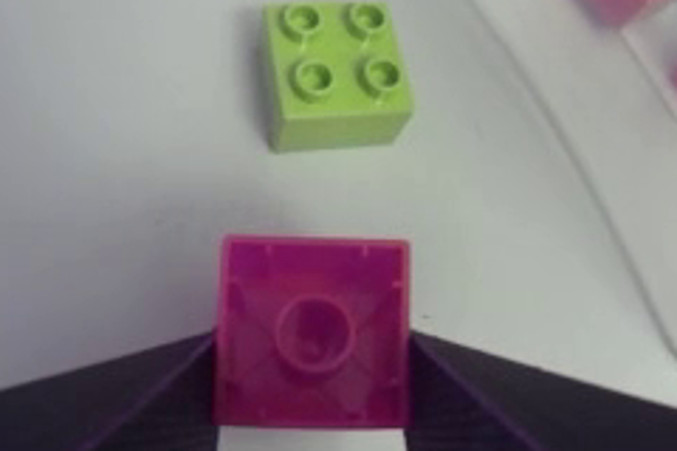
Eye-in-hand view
the lime brick @ (339, 71) width, estimated:
3.1cm
greater camera distance (the red brick @ (311, 331), the lime brick @ (339, 71)):
The lime brick
